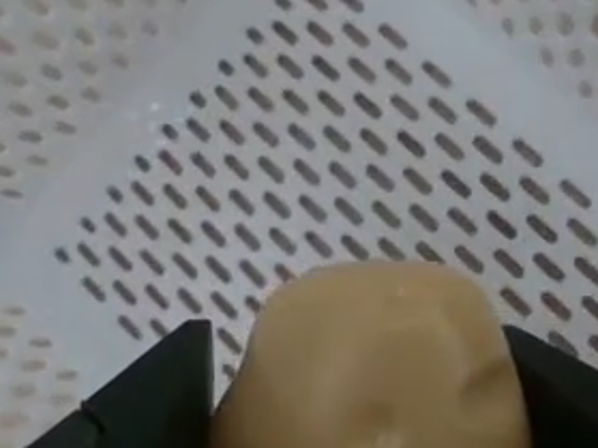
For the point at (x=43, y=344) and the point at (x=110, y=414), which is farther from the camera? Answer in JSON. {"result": "point at (x=43, y=344)"}
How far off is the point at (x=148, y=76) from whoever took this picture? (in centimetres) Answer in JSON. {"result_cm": 17.7}
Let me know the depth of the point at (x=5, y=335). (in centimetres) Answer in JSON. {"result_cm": 16.7}
